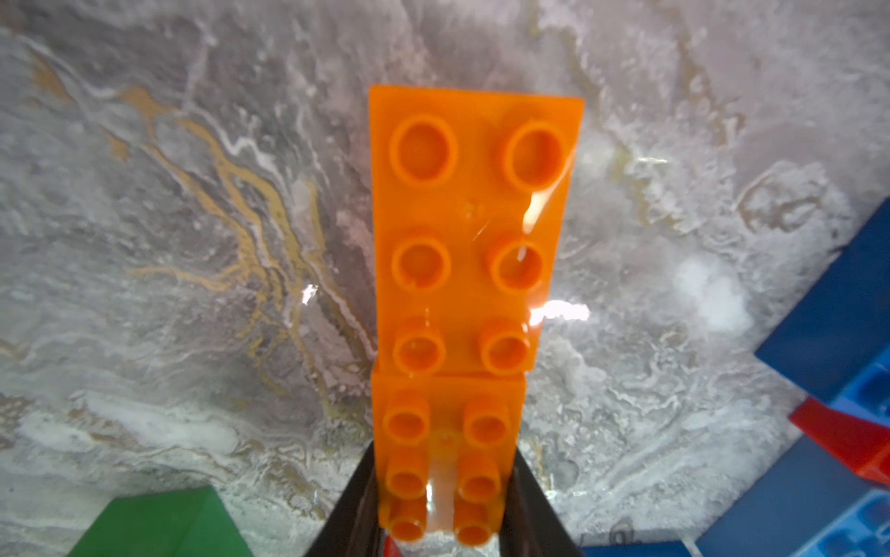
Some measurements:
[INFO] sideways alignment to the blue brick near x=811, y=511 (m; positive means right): +0.12
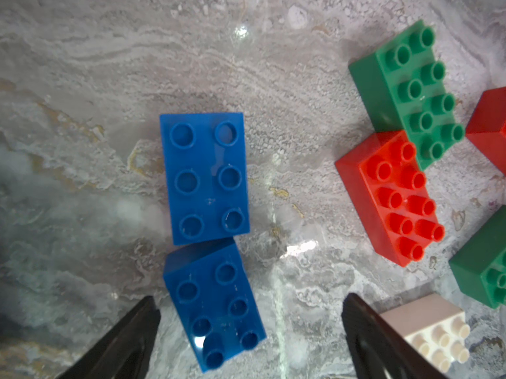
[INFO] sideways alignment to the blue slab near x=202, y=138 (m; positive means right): -0.02
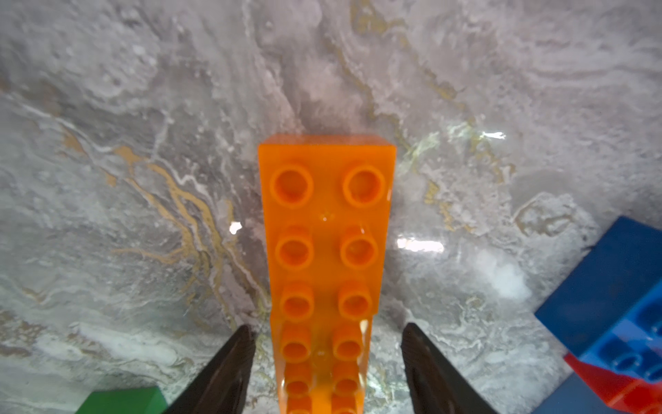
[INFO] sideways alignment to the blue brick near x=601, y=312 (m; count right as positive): +0.09
